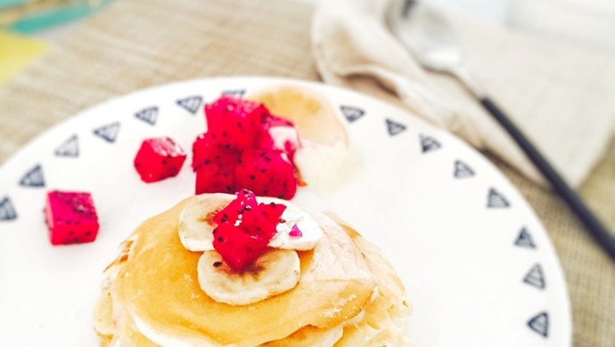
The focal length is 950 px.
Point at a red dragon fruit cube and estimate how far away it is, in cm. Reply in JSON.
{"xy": [266, 173], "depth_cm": 38.9}
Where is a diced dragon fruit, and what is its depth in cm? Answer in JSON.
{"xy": [245, 229], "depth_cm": 33.2}
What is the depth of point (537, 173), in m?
0.48
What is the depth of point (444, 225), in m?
0.41
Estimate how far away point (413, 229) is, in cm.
40.8
